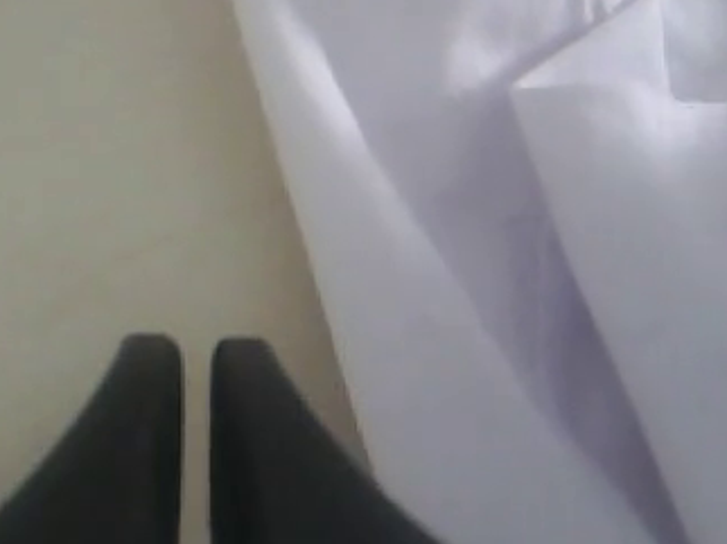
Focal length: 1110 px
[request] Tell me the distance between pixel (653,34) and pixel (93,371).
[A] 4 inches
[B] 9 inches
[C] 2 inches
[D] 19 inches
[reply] [A]
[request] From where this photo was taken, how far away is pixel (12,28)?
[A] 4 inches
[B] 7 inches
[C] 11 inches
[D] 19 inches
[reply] [B]
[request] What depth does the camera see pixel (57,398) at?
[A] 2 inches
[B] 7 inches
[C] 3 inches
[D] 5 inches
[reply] [B]
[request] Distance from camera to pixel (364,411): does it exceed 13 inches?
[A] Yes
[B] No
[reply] [B]
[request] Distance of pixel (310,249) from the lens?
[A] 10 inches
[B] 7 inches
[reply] [B]
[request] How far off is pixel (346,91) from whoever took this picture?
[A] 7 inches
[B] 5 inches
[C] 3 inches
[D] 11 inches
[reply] [A]
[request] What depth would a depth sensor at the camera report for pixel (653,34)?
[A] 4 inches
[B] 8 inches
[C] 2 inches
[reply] [B]
